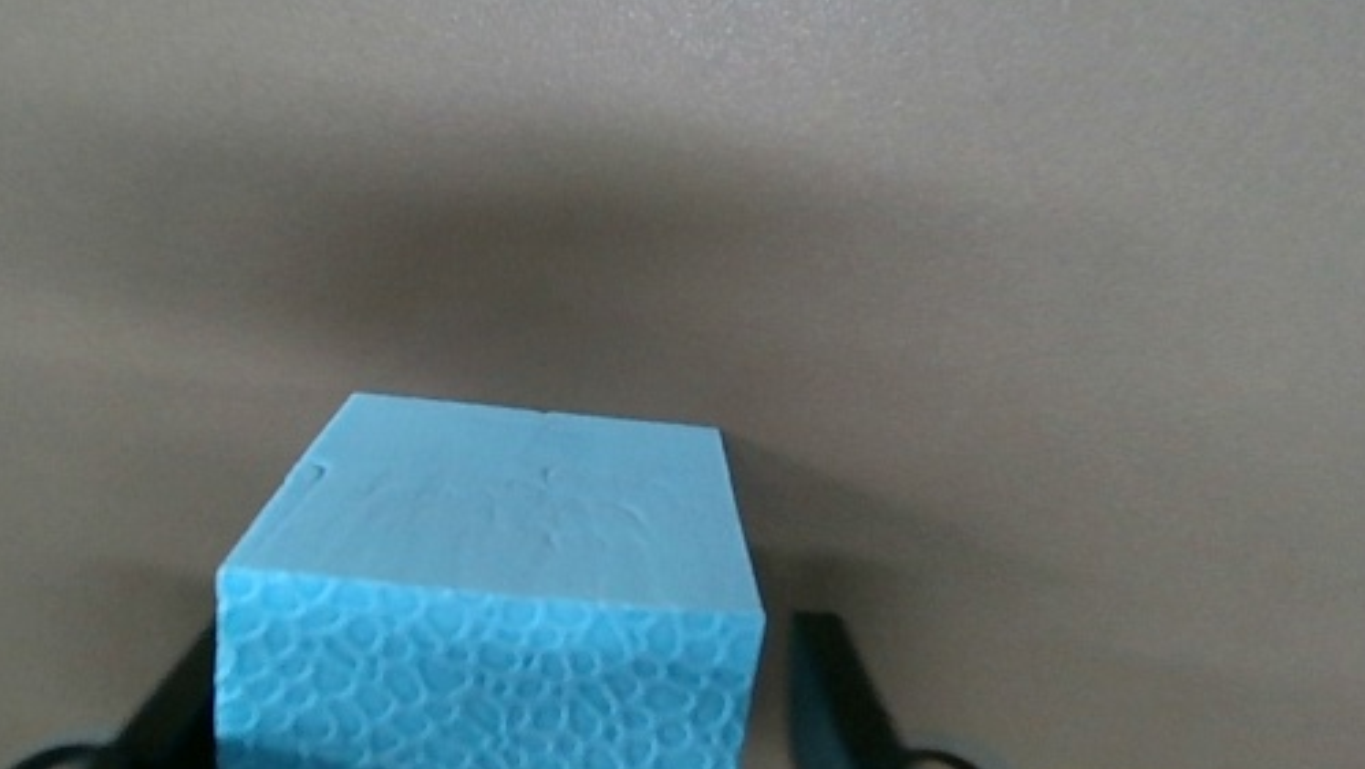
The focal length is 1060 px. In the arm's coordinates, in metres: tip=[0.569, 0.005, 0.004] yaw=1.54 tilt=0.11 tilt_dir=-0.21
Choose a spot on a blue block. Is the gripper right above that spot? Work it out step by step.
Blue block: at (491, 611)
Spot straight below the gripper: (532, 648)
Offset right in the picture ≈ 0.000 m
Offset up in the picture ≈ 0.033 m
Picture right, in the arm's axes = (cos(yaw), sin(yaw)) = (cos(1.54), sin(1.54)) = (0.031, 1.000)
Picture up, in the arm's axes = (-sin(yaw), cos(yaw)) = (-1.000, 0.031)
Move = offset right * picture right + offset up * picture up = 0.000 * (0.031, 1.000) + 0.033 * (-1.000, 0.031) = (-0.033, 0.001) m
New position = tip + move = (0.569, 0.005) + (-0.033, 0.001) = (0.536, 0.006) m
Length of the move = sqrt((-0.033)^2 + 0.001^2) = 0.033 m
Lined up (within 0.02 m)? 0.033 >= 0.02, so no
